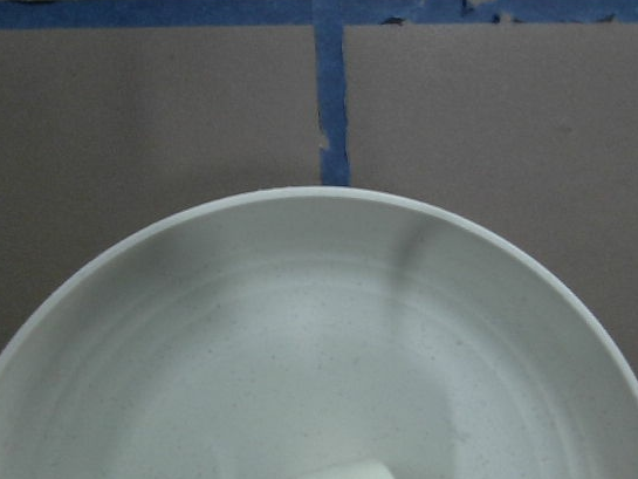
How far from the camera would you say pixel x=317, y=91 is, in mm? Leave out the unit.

183

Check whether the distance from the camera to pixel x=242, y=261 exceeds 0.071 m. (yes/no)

Yes.

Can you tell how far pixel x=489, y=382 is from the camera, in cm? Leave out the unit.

17.1

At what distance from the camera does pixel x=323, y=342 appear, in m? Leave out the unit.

0.172

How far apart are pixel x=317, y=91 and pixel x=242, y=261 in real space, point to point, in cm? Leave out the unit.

6.3

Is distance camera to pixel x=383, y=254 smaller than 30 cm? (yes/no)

Yes.

